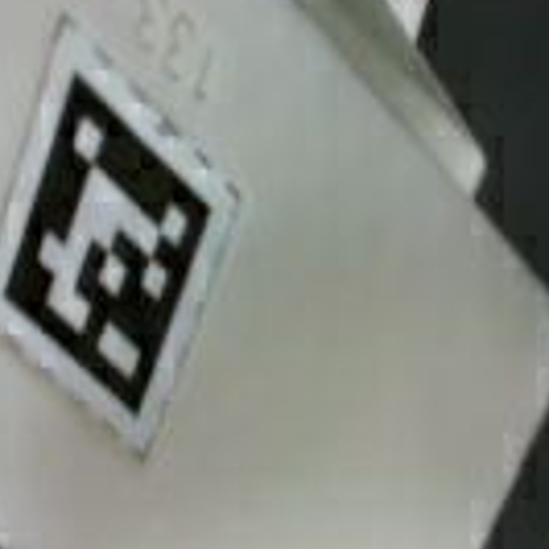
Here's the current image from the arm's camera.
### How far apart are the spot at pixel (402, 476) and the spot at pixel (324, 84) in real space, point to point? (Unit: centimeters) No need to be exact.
4 centimetres.

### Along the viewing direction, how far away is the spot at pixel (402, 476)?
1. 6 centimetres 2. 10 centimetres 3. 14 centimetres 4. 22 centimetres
2. 10 centimetres

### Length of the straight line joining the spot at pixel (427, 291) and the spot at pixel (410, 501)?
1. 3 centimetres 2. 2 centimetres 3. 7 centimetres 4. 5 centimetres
2. 2 centimetres

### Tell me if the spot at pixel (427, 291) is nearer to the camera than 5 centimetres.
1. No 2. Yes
1. No

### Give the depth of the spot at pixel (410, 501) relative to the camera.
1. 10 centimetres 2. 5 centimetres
1. 10 centimetres

